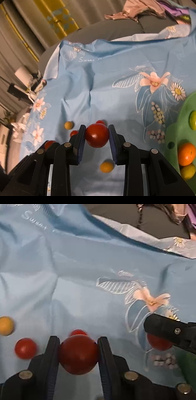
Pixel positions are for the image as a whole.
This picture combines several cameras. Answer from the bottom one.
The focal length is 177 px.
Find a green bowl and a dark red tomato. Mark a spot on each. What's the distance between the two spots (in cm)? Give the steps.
Green bowl: at (195, 363), depth ~ 19.0 cm
Dark red tomato: at (78, 354), depth ~ 10.7 cm
Gap in the image plane ~ 16.6 cm
Depth gap = 19.0 - 10.7 = 8.3 cm
Total distance = sqrt(gap in the image plane**2 + depth gap**2) = sqrt(16.6**2 + 8.3**2) = 18.6 cm
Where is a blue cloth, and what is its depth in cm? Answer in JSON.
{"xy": [22, 270], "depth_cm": 29.5}
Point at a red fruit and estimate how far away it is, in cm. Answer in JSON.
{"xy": [158, 342], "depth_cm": 13.9}
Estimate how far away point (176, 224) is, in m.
0.625
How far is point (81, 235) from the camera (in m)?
0.559
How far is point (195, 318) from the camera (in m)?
0.412
